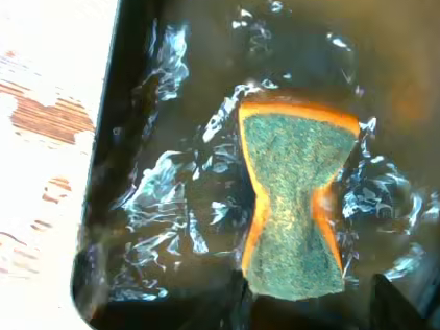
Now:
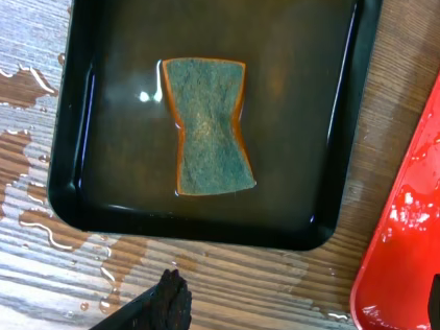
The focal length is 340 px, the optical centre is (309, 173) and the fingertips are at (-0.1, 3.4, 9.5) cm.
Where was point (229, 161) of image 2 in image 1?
[312, 257]
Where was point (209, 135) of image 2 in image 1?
[290, 228]
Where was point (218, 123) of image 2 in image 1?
[303, 209]
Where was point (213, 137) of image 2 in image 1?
[295, 230]
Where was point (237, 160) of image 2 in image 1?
[322, 254]
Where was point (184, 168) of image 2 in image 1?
[255, 255]
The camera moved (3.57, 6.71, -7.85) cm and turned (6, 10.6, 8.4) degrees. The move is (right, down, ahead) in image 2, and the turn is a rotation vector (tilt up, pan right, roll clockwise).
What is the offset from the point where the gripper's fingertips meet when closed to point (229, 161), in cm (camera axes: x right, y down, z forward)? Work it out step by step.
Same point in image 1: (312, 257)
Lens distortion: small
With the camera's turn undone = (312, 257) rotated by (-6, -10.6, -8.4) degrees = (263, 301)
Parallax in y = 301 − 161 = 140 px
Pixels from centre = 301 − 173 = 128 px
Depth = (focal length × move down − pixels from centre × move ahead) ÷ parallax = (340 × 6.71 − 128 × (-7.85)) ÷ 140 = (2281.4 − (-1004.8)) ÷ 140 = 3286.2 ÷ 140 = 23.5 cm
Right of the camera = (x − centre x) × depth ÷ focal length = (229 − 309) × 23.5 ÷ 340 = -5.5 cm
Down from the camera = (y − centre y) × depth ÷ focal length = (161 − 173) × 23.5 ÷ 340 = -0.8 cm
From the fingertips = (right, down, depth) − fingertips = (-5.5, -0.8, 23.5) − (-0.1, 3.4, 9.5) = (-5.4, -4.2, 14.0) cm
Would closing now pinch that exact spot? no
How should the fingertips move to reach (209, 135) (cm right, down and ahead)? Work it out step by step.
Same point in image 1: (290, 228)
Lens distortion: small
With the camera's turn undone = (290, 228) rotated by (-6, -10.6, -8.4) degrees = (236, 274)
Parallax in y = 274 − 135 = 139 px
Pixels from centre = 274 − 173 = 101 px
Depth = (focal length × move down − pixels from centre × move ahead) ÷ parallax = (340 × 6.71 − 101 × (-7.85)) ÷ 139 = (2281.4 − (-792.85)) ÷ 139 = 3074.25 ÷ 139 = 22.1 cm
Right of the camera = (x − centre x) × depth ÷ focal length = (209 − 309) × 22.1 ÷ 340 = -6.5 cm
Down from the camera = (y − centre y) × depth ÷ focal length = (135 − 173) × 22.1 ÷ 340 = -2.5 cm
From the fingertips = (right, down, depth) − fingertips = (-6.5, -2.5, 22.1) − (-0.1, 3.4, 9.5) = (-6.4, -5.9, 12.6) cm
Would closing now pinch that exact spot? no
